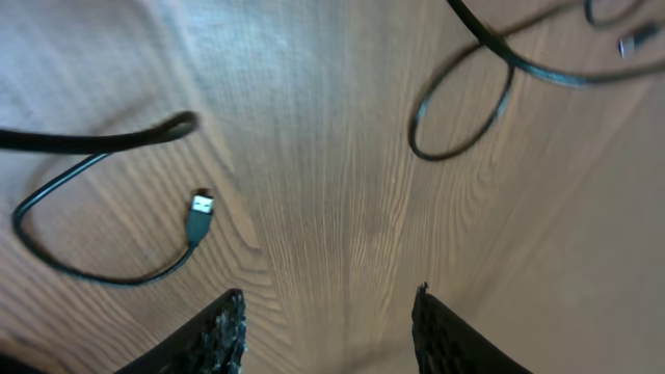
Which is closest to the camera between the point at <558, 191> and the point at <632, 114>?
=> The point at <632, 114>
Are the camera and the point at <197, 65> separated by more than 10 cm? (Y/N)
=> Y
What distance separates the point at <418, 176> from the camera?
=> Roughly 34.0 cm
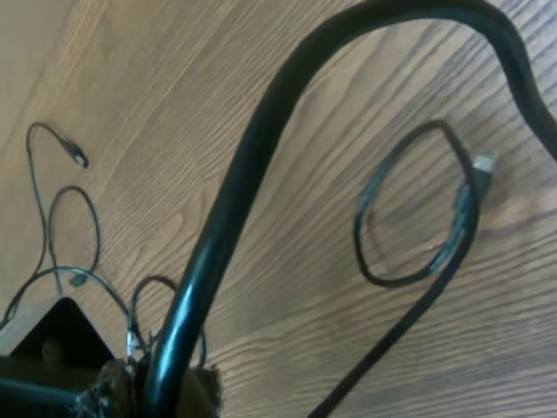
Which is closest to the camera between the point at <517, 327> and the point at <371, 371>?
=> The point at <517, 327>
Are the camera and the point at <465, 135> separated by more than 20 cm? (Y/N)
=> Y
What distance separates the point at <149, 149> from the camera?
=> Roughly 52.2 cm
